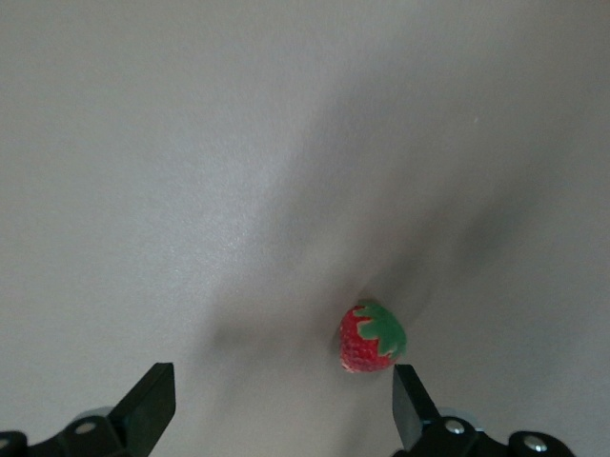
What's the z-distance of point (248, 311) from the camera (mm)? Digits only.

184

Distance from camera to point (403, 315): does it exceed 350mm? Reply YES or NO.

NO

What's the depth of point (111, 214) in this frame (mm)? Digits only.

183

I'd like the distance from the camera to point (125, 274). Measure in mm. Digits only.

185

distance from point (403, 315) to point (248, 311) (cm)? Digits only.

7.7

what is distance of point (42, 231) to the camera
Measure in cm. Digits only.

18.5

